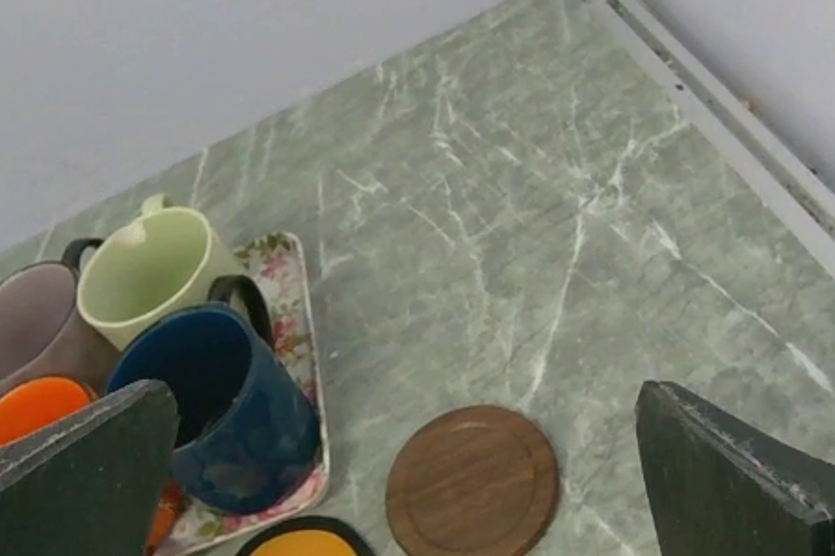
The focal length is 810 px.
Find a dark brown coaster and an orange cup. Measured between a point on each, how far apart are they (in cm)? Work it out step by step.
Dark brown coaster: at (471, 476), depth ≈ 40.9 cm
Orange cup: at (17, 402), depth ≈ 42.9 cm
Difference in the image plane ≈ 24.4 cm
Depth difference = 42.9 - 40.9 = 2.0 cm
Distance = sqrt(difference in the image plane^2 + depth difference^2) = sqrt(24.4^2 + 2.0^2) = 24.5 cm
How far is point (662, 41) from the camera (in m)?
0.58
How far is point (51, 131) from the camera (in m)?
0.64
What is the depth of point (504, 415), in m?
0.42
